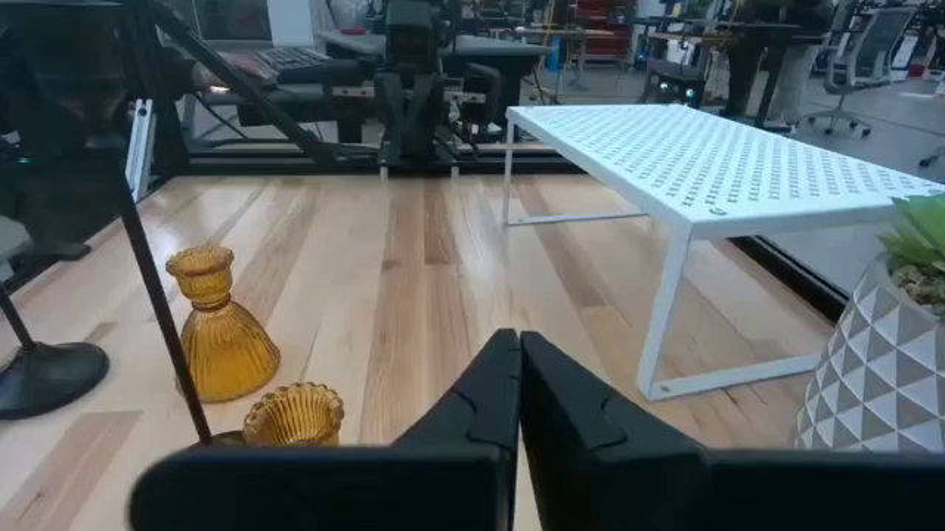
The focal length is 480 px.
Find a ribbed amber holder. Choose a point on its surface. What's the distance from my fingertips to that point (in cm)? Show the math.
Where the fingertips would meet: pixel (520, 350), depth ≈ 10.9 cm
Ribbed amber holder: pixel (231, 351), depth ≈ 31.9 cm
Ahead = object depth - fingertip depth = 31.9 - 10.9 = 21.0 cm
Right of the fingertips ≈ -17.3 cm
Down from the fingertips ≈ 3.7 cm
Total distance = √(ahead² + right² + down²) = √(21.0² + (-17.3)² + 3.7²) = 27.5 cm
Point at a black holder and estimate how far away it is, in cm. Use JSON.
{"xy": [53, 373], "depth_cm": 31.4}
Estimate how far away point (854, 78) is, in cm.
438.5
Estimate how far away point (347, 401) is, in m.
0.32
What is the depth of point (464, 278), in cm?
47.1
